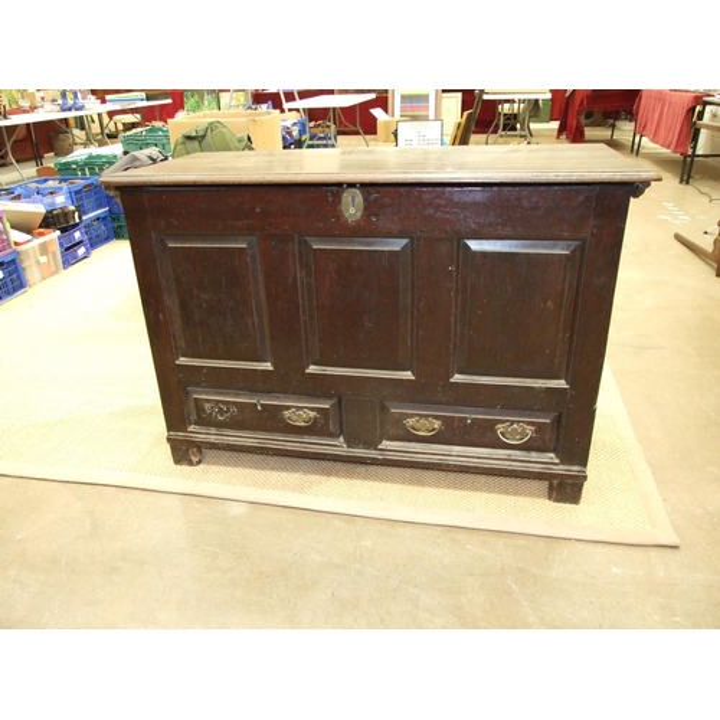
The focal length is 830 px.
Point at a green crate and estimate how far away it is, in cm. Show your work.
Pixel: (87, 163)
Edges: (55, 169), (121, 154)
Apparent span = √((121 - 55)² + (169 - 154)²) = 68 px
Actual span ≈ 35.8 cm
Distance from the camera = focal length · actual span / apparent span = 830 · 35.8 / 68 = 437.0 cm
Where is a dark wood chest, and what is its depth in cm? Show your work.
Pixel: (385, 301)
Edges: (143, 293), (609, 310)
Apparent span = √((609 - 143)² + (310 - 293)²) = 466 px
Actual span ≈ 128.7 cm
Distance from the camera = focal length · actual span / apparent span = 830 · 128.7 / 466 = 229.2 cm
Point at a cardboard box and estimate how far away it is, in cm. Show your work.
Pixel: (238, 124)
Edges: (167, 121), (298, 115)
Apparent span = √((298 - 167)² + (121 - 115)²) = 131 px
Actual span ≈ 58.8 cm
Distance from the camera = focal length · actual span / apparent span = 830 · 58.8 / 131 = 372.5 cm
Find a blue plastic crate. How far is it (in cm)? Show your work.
Pixel: (66, 193)
Edges: (10, 187), (107, 198)
Apparent span = √((107 - 10)² + (198 - 187)²) = 98 px
Actual span ≈ 46.5 cm
Distance from the camera = focal length · actual span / apparent span = 830 · 46.5 / 98 = 393.8 cm
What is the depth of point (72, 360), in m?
3.067
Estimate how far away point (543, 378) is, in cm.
229.7
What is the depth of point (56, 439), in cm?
267.0
